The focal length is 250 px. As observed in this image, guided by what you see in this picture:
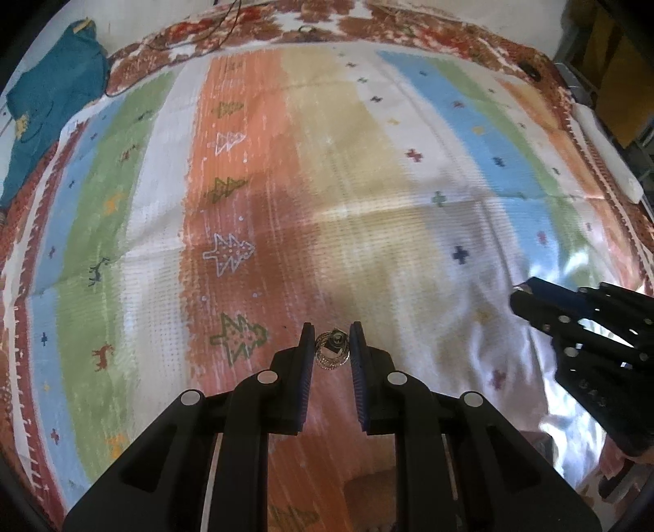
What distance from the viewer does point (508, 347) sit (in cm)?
17.4

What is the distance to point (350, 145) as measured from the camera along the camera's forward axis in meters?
0.236

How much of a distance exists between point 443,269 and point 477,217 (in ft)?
0.244

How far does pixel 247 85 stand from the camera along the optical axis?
270mm

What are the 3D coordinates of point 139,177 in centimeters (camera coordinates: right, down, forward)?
(-21.3, -10.2, 20.5)

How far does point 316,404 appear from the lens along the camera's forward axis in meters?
0.156

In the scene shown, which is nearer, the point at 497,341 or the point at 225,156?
the point at 497,341

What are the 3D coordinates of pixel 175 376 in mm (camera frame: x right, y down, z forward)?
(-115, 78, 147)

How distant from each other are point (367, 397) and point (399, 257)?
0.142m

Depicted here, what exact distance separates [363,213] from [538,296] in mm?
155

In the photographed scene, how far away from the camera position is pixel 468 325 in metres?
0.181

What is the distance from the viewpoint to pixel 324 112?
0.254 metres

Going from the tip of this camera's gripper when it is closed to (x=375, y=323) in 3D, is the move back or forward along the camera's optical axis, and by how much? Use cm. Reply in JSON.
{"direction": "forward", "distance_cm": 4.8}

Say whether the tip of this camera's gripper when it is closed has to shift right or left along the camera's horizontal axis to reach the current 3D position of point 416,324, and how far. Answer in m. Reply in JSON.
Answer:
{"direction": "right", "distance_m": 0.065}

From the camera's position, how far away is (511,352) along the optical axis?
172 mm

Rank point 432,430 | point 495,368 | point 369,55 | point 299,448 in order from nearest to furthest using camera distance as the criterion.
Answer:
point 432,430
point 299,448
point 495,368
point 369,55

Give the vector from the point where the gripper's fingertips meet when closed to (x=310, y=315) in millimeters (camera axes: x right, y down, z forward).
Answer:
(-15, -2, 48)

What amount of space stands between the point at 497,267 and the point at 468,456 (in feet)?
0.663

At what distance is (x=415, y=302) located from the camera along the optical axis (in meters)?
0.186

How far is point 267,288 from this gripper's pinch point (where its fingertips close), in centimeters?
7.3

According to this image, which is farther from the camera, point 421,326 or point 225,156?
point 225,156

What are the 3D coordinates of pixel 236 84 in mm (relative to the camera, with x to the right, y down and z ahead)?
(-138, -268, 270)

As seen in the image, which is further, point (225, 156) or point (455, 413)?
point (225, 156)

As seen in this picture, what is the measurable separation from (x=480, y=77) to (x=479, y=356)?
608 mm

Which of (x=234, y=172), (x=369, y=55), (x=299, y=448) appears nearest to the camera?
(x=299, y=448)

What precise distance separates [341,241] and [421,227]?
7.2cm

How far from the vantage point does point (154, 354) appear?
0.150m
